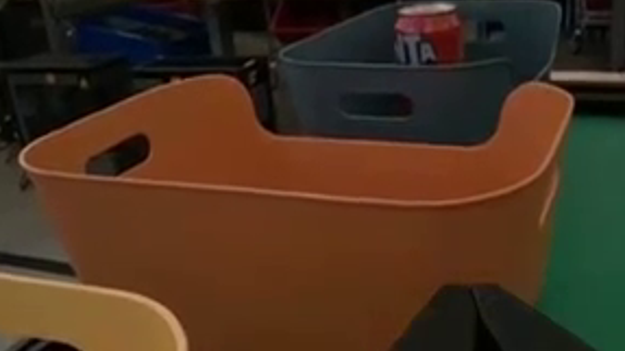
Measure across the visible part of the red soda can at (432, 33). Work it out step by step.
Physical span ≈ 5.8 cm
Opposite edges: (397, 33), (462, 33)
Apparent span = 462 − 397 = 65 px
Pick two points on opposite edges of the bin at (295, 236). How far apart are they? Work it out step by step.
Physical span ≈ 24.3 cm
Opposite edges: (56, 229), (548, 239)
Apparent span = √((548 − 56)² + (239 − 229)²) = 492 px
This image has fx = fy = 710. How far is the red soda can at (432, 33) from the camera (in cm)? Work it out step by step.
Distance = focal length × physical span ÷ apparent span = 710 × 5.8 ÷ 65 = 63.4 cm
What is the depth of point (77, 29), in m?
3.27
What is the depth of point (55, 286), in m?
0.22
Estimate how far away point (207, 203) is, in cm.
31.9
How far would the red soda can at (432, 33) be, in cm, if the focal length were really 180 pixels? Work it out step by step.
Distance = focal length × physical span ÷ apparent span = 180 × 5.8 ÷ 65 = 16.1 cm
